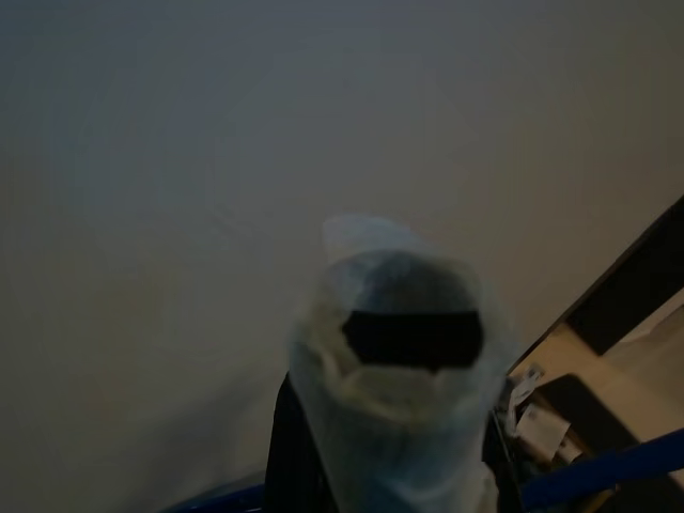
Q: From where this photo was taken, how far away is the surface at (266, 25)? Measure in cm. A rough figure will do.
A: Somewhere near 22 centimeters.
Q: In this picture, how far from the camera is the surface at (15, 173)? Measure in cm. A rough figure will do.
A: It's 21 centimeters away.
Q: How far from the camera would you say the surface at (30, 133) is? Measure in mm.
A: 198 millimeters, roughly.
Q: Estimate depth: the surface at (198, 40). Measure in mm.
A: It's about 206 millimeters away.
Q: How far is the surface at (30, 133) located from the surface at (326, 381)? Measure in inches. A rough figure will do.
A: Approximately 8 inches.
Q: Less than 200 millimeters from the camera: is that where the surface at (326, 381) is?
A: Yep.
